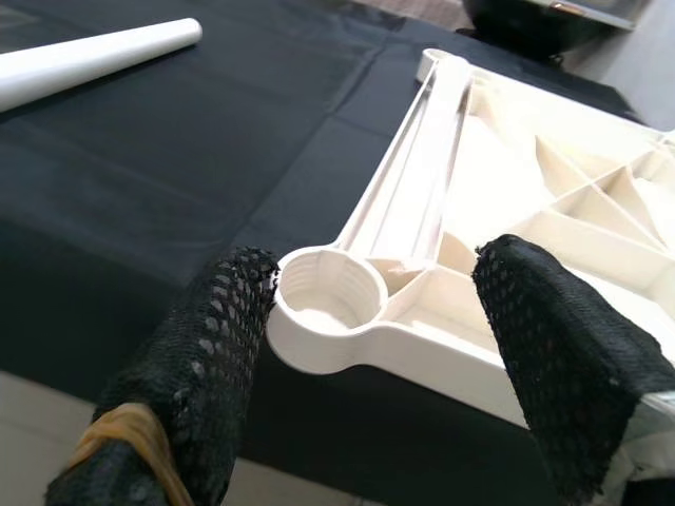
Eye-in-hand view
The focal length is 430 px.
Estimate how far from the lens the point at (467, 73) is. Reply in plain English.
The point at (467, 73) lies at roughly 50.3 cm from the camera.
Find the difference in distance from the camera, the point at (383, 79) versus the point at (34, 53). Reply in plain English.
With the point at (34, 53) set to zero depth, the point at (383, 79) sits at 23.7 cm.
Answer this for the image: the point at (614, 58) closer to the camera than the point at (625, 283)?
no
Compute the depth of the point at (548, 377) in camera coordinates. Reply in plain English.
Along the camera's viewing axis, the point at (548, 377) is 6.9 cm out.
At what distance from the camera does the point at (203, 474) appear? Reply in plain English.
The camera sees the point at (203, 474) at a depth of 6.0 cm.
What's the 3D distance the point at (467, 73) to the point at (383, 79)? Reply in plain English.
From the point at (467, 73) to the point at (383, 79) it is 10.4 cm.
